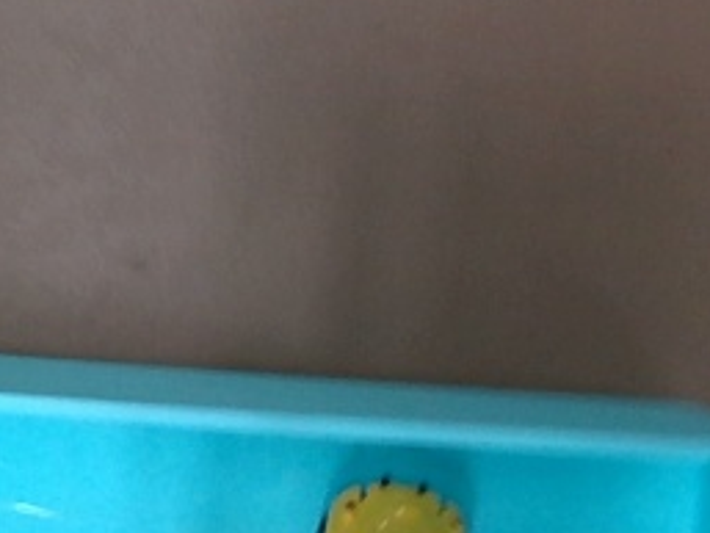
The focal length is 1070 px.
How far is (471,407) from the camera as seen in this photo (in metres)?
0.284

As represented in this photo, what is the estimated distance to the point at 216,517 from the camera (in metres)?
0.331

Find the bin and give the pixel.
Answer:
[189,390]

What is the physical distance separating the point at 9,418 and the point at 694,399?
8.42 inches

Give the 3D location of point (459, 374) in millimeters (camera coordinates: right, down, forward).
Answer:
(32, 33, 336)

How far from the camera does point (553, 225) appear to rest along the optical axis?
33.6 cm

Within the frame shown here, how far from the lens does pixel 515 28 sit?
1.085 ft

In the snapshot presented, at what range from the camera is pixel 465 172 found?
0.332m

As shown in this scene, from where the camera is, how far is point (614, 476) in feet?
1.122

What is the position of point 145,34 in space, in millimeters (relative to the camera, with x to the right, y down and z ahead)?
(-63, -70, 320)

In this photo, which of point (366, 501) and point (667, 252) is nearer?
point (366, 501)

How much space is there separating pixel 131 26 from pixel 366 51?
7.1cm

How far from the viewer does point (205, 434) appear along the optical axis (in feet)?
1.080

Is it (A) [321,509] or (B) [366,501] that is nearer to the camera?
(B) [366,501]

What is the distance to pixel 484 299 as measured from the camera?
0.335 m

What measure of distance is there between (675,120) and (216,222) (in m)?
0.147
